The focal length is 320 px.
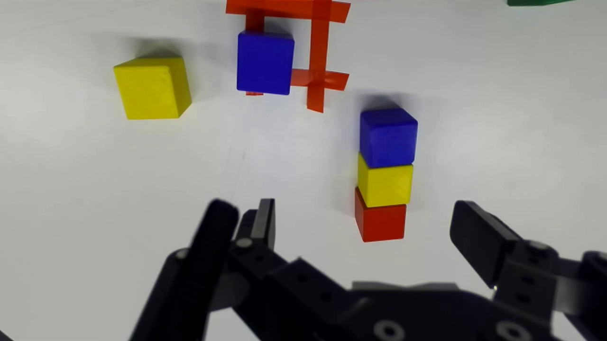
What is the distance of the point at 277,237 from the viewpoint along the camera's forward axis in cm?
44.4

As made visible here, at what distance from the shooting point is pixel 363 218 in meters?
0.38

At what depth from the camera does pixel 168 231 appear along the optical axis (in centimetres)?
43.1

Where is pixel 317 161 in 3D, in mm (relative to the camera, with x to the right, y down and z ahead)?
(23, -10, 395)

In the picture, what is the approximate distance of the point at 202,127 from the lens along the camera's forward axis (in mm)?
368

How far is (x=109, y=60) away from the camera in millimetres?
330

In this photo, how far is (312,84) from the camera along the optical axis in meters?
0.35

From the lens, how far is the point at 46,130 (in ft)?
1.18

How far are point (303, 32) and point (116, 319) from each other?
50.0 centimetres

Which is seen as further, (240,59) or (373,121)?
(373,121)

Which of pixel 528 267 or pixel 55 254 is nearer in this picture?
pixel 528 267

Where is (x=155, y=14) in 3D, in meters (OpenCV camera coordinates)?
(-0.138, -0.150, 0.313)

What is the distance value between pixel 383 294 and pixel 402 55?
0.31 metres

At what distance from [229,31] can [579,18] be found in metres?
0.36

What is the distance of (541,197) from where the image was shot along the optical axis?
43.7 centimetres

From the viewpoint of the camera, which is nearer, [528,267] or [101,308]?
[528,267]

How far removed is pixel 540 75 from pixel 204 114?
1.234 feet
